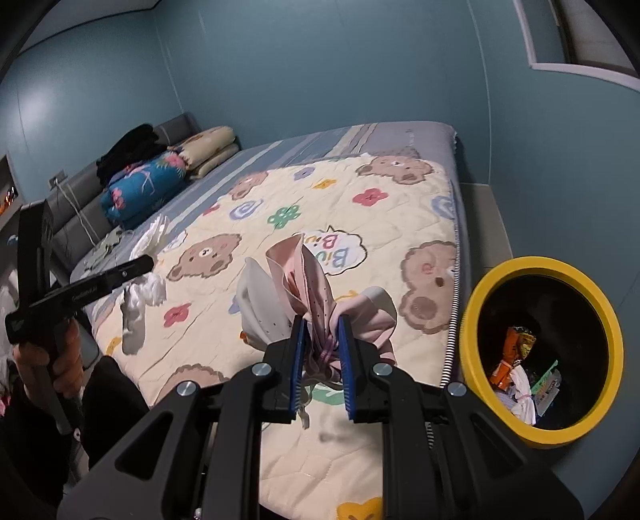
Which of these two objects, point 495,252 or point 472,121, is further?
point 472,121

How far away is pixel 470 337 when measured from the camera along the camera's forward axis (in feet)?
0.751

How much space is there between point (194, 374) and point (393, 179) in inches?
24.50

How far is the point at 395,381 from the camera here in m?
0.071

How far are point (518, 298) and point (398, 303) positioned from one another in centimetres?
20.4

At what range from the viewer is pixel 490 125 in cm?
114.0

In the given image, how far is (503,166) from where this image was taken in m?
1.027

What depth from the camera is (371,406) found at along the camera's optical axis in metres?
0.064

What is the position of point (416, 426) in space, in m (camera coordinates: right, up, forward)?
(0.025, -0.044, 0.050)

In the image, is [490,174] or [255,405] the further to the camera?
[490,174]

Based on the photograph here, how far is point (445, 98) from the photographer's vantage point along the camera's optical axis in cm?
117.8

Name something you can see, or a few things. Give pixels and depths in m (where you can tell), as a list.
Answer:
- diaper [140, 300]: 0.170 m
- yellow-rimmed trash bin [540, 352]

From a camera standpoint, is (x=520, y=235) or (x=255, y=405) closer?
(x=255, y=405)

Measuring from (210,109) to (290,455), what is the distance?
257.4cm

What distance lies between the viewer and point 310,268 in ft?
0.461

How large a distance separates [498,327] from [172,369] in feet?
1.806

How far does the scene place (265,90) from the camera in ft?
5.245

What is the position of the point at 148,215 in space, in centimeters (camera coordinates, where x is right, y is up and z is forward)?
(-117.8, 30.1, 135.9)
